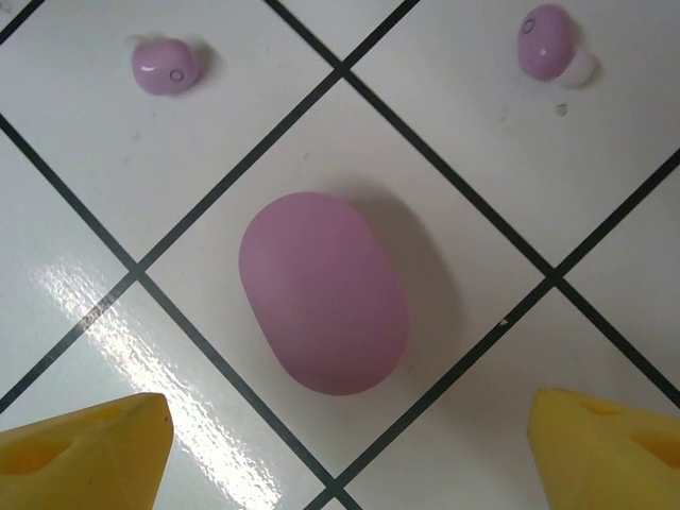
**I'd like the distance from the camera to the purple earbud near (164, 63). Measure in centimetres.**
13.5

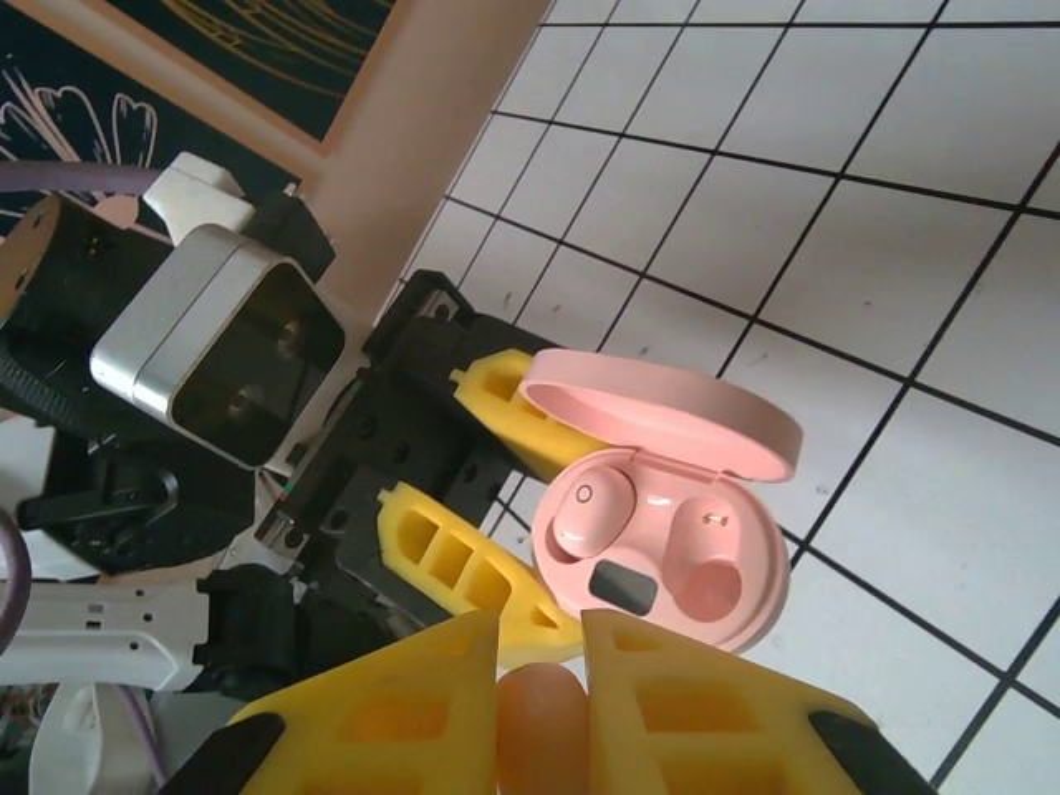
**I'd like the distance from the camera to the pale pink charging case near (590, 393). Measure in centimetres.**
13.1

